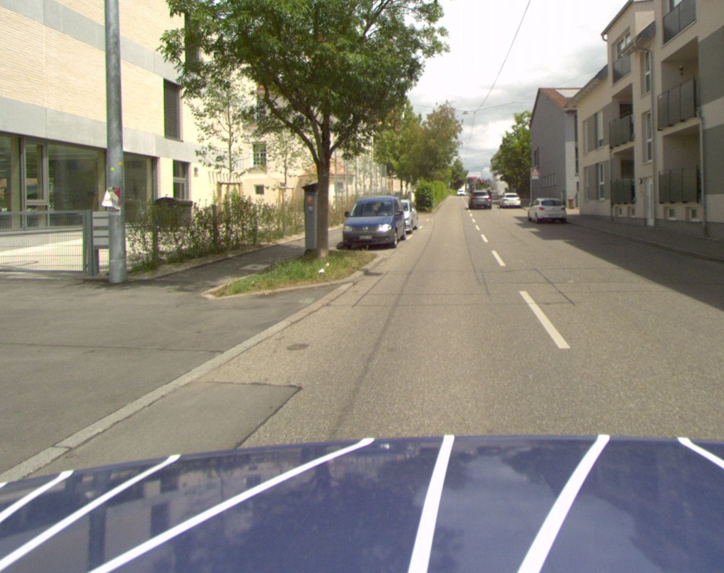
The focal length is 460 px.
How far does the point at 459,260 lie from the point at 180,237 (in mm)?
6806

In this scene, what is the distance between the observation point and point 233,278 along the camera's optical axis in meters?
10.7

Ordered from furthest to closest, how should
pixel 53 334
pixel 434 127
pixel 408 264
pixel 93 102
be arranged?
pixel 434 127 > pixel 93 102 > pixel 408 264 > pixel 53 334

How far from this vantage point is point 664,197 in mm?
15399

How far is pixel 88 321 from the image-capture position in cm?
757

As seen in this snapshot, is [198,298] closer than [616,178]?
Yes

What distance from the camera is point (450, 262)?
1213cm

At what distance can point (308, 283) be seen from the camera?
9.17m

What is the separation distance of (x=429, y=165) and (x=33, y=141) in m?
29.9

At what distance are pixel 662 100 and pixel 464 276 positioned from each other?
12.5 m

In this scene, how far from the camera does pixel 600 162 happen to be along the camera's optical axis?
2279cm

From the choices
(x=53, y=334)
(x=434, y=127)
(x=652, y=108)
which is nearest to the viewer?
(x=53, y=334)

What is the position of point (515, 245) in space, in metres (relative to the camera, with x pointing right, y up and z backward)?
(5.34, 1.34, -15.07)

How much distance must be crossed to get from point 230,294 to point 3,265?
821cm

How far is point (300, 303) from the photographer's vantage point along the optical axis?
7.98 meters

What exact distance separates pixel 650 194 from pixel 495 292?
45.3 feet

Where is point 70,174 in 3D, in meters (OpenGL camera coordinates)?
(-12.34, 5.05, -22.24)

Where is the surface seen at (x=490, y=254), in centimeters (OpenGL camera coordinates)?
(387, 91, -1315)

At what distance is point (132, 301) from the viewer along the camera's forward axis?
28.7 feet

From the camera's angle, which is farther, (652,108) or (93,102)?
(93,102)

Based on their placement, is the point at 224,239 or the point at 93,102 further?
the point at 93,102

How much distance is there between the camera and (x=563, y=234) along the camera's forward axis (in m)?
18.1

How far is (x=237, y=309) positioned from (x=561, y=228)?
17.8 meters
